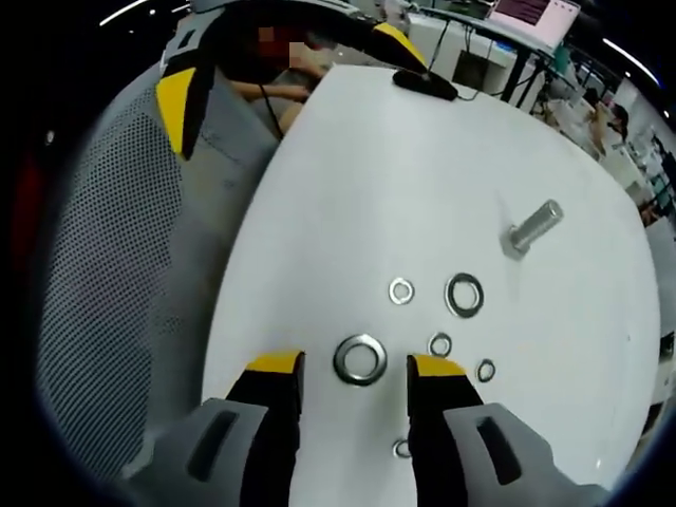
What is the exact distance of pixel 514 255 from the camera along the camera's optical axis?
16.6 cm

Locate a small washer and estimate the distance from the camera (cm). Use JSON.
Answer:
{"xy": [439, 343], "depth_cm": 14.1}

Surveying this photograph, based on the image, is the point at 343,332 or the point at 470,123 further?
the point at 470,123

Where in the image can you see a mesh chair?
(116, 265)

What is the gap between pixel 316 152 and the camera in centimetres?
21.0

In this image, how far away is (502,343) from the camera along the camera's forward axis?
137 mm

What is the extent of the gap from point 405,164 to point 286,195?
0.119 metres

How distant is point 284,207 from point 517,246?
20.6 cm

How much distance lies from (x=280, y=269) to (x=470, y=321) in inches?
5.87

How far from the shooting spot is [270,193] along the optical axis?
7.48 inches

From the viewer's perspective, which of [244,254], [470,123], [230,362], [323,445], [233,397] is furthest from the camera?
[470,123]

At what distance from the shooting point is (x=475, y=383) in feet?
0.417

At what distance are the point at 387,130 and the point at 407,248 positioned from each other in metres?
0.152

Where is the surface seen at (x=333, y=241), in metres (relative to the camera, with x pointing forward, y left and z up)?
(0.171, 0.010, 0.013)

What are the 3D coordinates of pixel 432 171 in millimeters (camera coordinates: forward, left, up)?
(201, -86, 86)

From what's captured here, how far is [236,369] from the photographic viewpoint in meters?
0.133

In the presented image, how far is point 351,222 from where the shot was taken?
0.177m

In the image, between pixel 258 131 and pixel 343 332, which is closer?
pixel 343 332

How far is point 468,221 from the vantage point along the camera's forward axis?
17.9 cm
